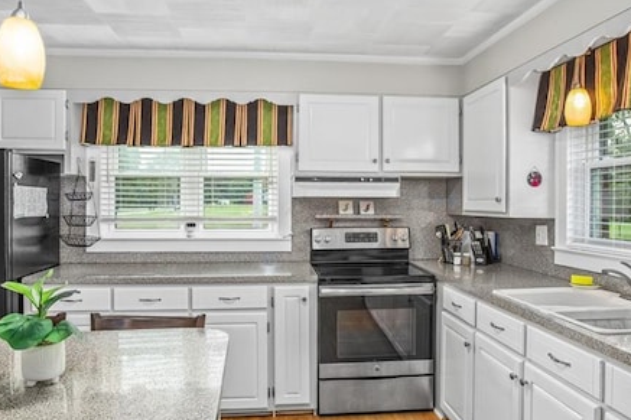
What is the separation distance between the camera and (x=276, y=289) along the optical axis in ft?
10.4

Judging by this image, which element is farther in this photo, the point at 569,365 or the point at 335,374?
the point at 335,374

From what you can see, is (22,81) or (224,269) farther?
(224,269)

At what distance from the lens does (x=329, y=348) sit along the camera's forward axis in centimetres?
314

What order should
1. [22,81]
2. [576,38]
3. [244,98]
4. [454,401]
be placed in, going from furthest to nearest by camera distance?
[244,98] → [454,401] → [576,38] → [22,81]

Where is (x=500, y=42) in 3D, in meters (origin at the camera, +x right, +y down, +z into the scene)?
(1.15, -1.04, 3.19)

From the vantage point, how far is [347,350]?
3153 millimetres

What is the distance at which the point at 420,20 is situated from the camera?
2986 millimetres

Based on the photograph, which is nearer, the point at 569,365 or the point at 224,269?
the point at 569,365

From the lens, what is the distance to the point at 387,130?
11.6 feet

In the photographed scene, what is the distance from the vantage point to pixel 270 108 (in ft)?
11.8

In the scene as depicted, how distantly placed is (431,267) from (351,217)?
703 millimetres

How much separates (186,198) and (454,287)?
1.96 meters

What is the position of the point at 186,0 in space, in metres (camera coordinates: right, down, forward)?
(-0.67, -1.09, 2.68)

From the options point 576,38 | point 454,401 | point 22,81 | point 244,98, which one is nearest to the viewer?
point 22,81

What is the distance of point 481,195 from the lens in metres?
3.26

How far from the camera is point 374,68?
12.1 ft

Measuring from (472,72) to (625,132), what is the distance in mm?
1309

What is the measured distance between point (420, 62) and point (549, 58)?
1156 millimetres

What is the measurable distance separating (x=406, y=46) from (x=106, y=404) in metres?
2.95

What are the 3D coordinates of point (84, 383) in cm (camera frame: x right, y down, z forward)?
(-60, 45, 133)

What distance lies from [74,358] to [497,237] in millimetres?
2853

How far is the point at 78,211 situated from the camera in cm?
358
